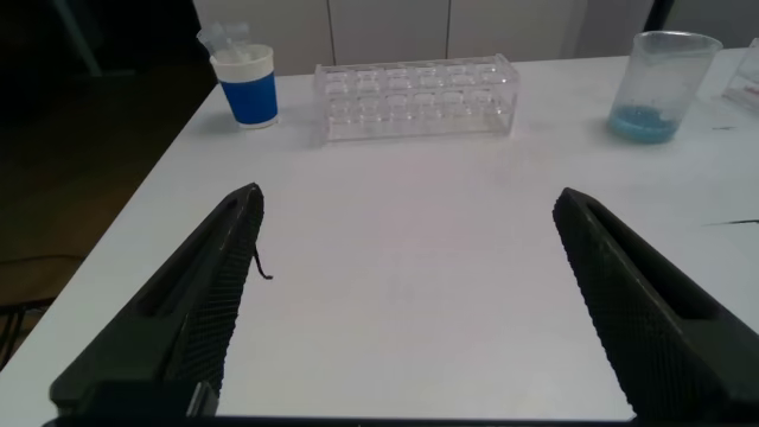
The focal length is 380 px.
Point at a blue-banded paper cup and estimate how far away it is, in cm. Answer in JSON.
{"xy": [243, 67], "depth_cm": 46.0}
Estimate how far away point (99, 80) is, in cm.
273.9
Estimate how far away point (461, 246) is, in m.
0.34
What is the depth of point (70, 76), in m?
2.72
